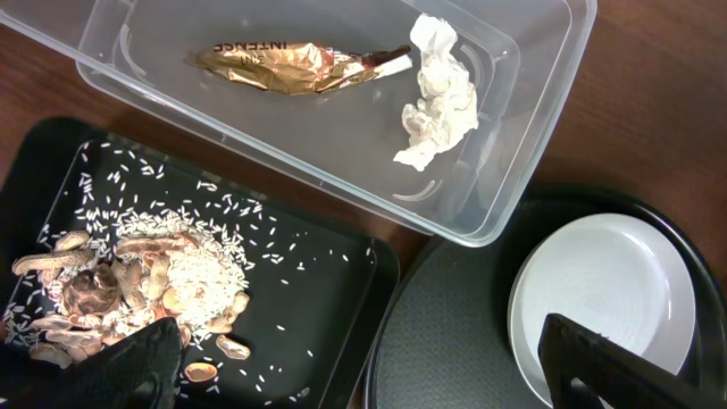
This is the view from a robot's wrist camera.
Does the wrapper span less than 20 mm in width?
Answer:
nope
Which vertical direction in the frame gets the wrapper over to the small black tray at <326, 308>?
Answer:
down
